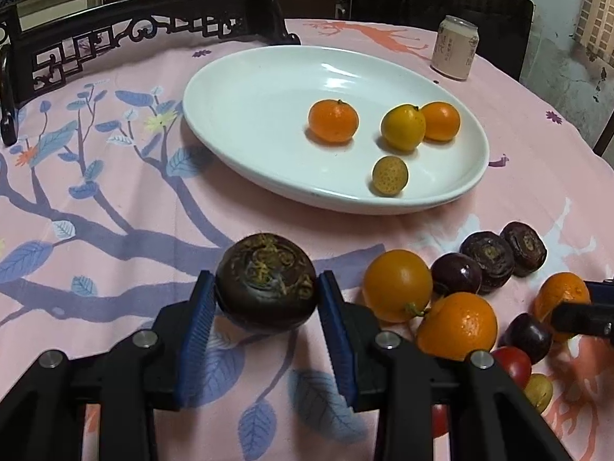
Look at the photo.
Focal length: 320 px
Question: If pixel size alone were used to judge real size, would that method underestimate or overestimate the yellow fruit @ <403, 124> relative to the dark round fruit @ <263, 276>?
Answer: underestimate

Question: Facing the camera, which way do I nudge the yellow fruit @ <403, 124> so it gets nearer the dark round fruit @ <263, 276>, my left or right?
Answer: right

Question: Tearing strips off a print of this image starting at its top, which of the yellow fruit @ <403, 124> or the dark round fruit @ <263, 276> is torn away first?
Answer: the yellow fruit

